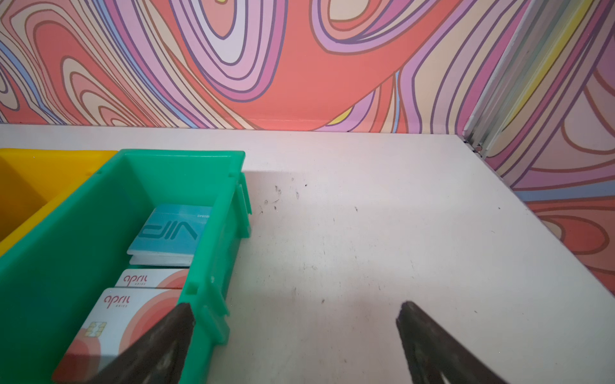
Q1. How much distance separates the camera from the april card near [133, 319]?
A1. 6.1 inches.

Q2. distance from camera to the teal VIP card near [170, 231]?
A2. 8.0 inches.

Q3. Where along the depth axis is the spot at pixel [81, 282], counting from the camera?
A3. 6.3 inches.

